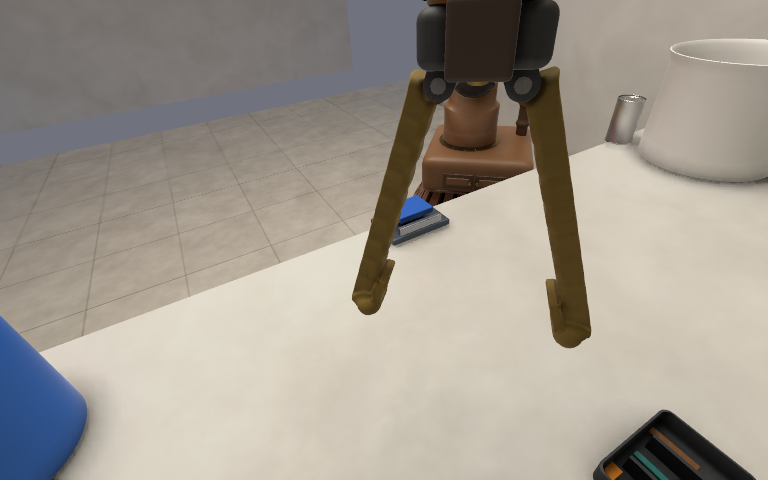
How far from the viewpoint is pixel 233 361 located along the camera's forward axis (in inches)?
20.86

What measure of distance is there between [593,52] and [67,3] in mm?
5050

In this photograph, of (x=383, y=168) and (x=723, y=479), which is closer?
(x=723, y=479)

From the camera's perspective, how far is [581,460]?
398 millimetres

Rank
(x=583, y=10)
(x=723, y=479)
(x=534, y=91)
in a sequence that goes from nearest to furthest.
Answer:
(x=534, y=91) < (x=723, y=479) < (x=583, y=10)

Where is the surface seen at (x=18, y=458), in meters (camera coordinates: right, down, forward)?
(-0.380, 0.227, 0.378)

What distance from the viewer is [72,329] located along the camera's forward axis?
5.419 ft

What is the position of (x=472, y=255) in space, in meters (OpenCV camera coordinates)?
(0.167, 0.029, 0.687)

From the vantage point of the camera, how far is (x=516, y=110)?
303.9 centimetres

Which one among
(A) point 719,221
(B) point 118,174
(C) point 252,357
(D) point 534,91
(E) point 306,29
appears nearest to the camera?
(D) point 534,91

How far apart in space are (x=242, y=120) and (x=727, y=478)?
4307mm

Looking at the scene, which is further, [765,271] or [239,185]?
[239,185]

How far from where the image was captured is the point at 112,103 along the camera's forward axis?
440.0 centimetres

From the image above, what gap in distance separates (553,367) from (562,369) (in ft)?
0.037

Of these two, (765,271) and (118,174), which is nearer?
(765,271)

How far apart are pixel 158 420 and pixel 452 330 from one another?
1.352 ft

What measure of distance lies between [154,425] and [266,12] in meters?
5.444

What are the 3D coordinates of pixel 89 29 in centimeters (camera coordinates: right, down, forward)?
(-322.8, -230.7, 398.4)

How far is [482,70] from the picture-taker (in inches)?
6.67

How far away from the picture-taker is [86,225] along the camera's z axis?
7.794 ft

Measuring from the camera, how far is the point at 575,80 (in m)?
2.507

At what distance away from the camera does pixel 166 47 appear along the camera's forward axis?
172.65 inches

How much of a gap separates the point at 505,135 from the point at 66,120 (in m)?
5.211
